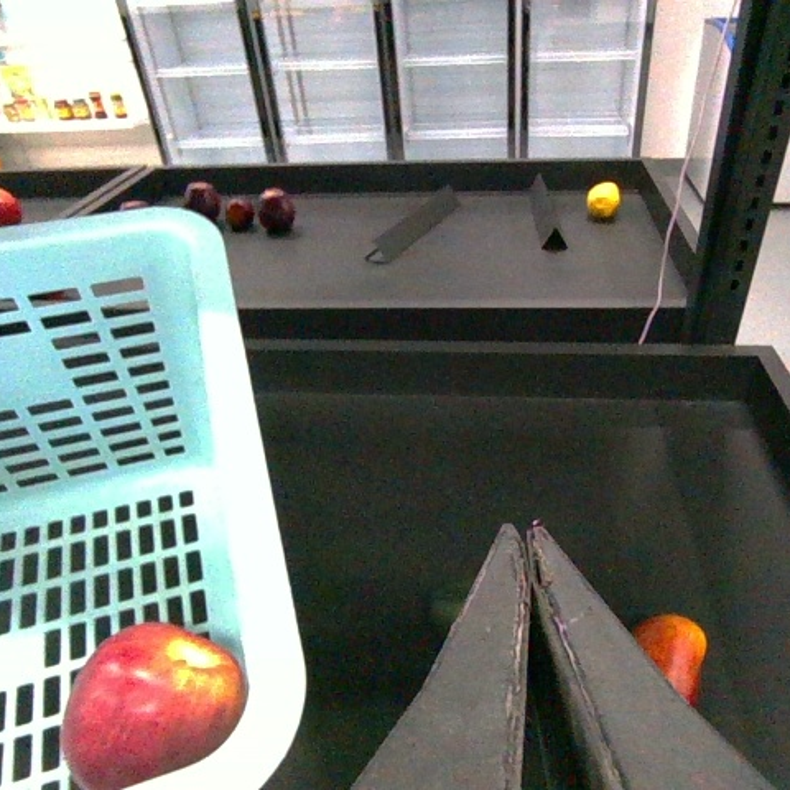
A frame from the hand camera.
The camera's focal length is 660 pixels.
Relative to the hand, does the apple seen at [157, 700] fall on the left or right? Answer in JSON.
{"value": "left"}
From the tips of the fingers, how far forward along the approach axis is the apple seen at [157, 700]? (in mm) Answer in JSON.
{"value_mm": 116}
